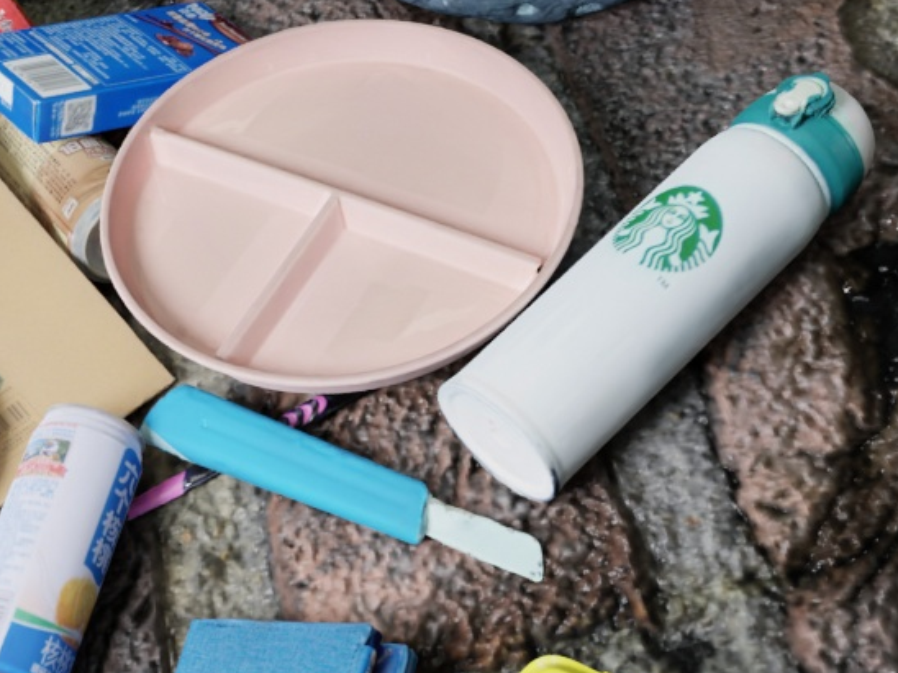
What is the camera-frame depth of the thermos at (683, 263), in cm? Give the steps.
Edges: (478, 463), (848, 93)
Real size across the line of sight ≈ 22.8 cm
Size in the image = √((848 - 478)² + (463 - 93)²) = 523 px
Focal length ≈ 1500 px
Depth = focal length · real size / size in the image = 1500 · 22.8 / 523 = 65.4 cm
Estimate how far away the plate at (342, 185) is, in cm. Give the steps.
Edges: (102, 206), (582, 206)
Real size across the line of sight ≈ 22.9 cm
Size in the image = 582 - 102 = 480 px
Depth = focal length · real size / size in the image = 1500 · 22.9 / 480 = 71.6 cm
